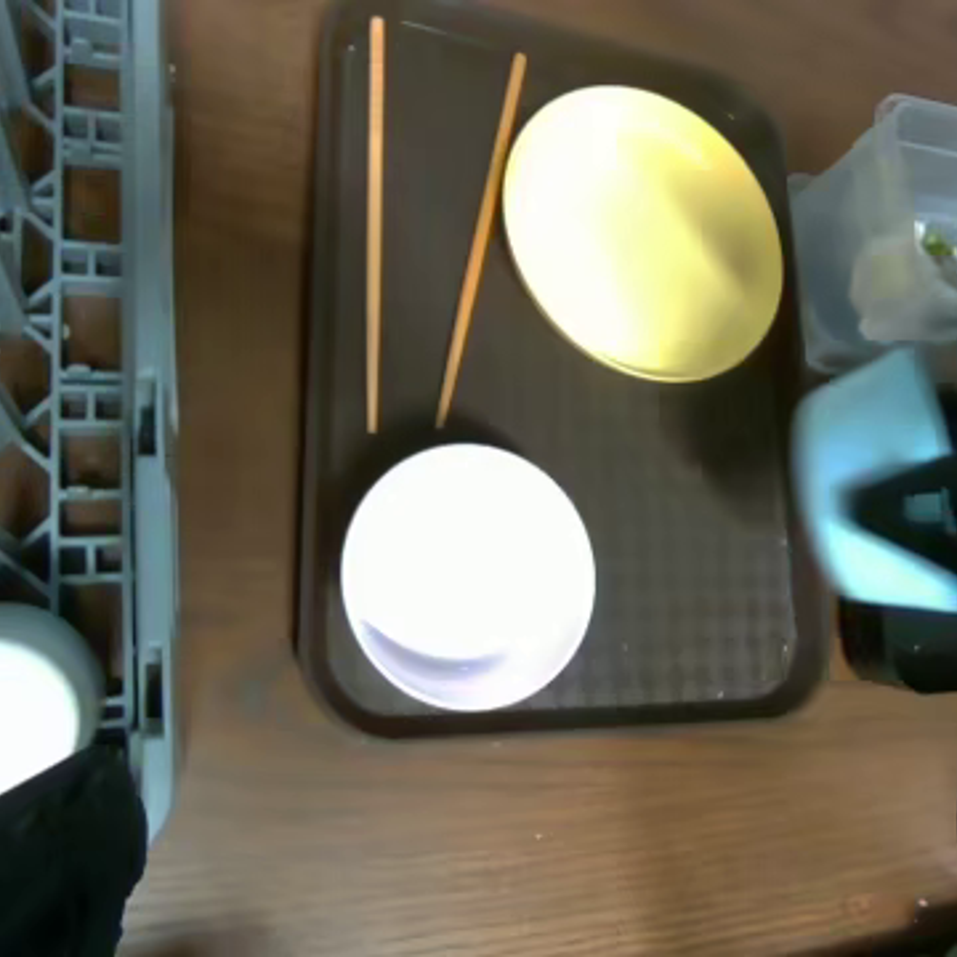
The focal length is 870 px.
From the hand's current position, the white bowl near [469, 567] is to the left.
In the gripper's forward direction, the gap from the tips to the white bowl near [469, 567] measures 29.7 cm.
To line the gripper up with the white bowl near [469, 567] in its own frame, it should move 3.4 cm to the left and 15.7 cm down.
